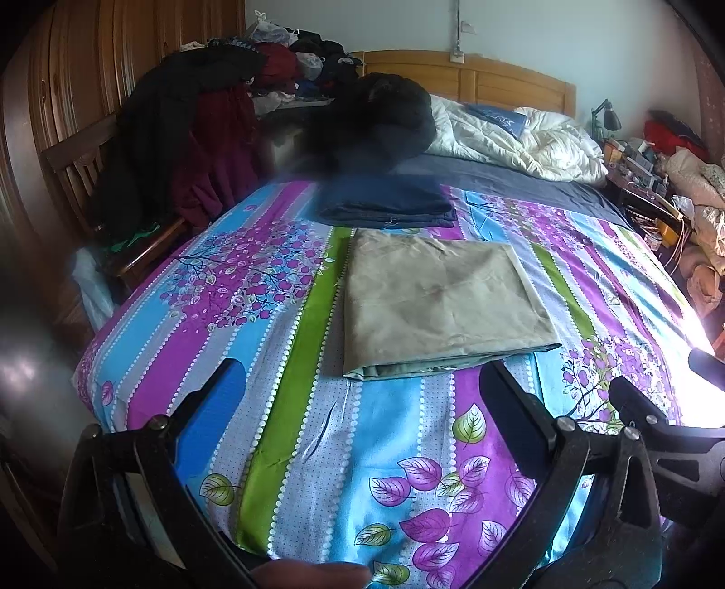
the depth at point (166, 123)? Use centimetres. Digits only.
Answer: 64
Estimate the distance between the camera and point (304, 211). Use centimetres. Digits only.
Answer: 64
Is point (167, 399) set back farther from the camera than point (428, 156)? Yes or no?
Answer: no
is point (408, 330) closer than 44 cm to the camera
Yes or no?
Answer: yes
Who is nearer to the camera, point (379, 155) or point (449, 117)?
Answer: point (379, 155)
need distance point (449, 117) to point (304, 211)
Use centimetres. Digits only.
Answer: 92
